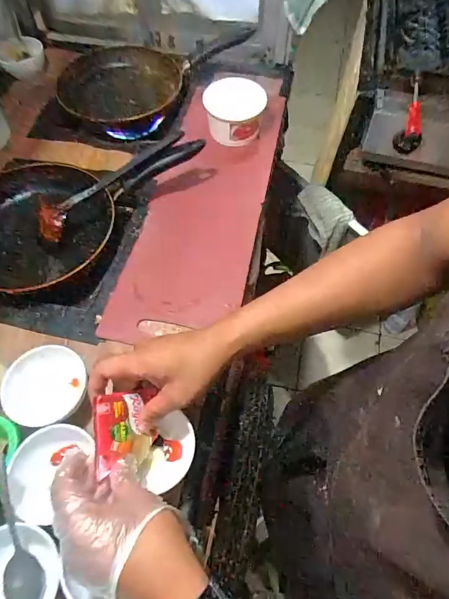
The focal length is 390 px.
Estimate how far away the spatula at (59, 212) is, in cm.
57.0
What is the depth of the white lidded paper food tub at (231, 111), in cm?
67.7
